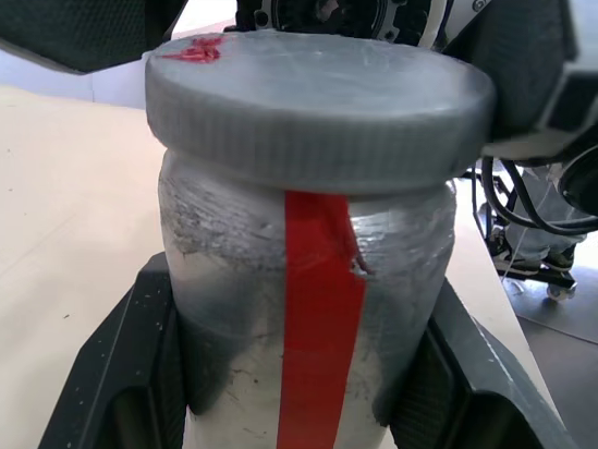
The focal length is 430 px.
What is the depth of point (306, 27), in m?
0.14
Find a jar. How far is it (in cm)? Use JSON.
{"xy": [305, 296], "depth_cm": 5.7}
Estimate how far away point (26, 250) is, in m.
0.33
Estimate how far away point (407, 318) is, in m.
0.06
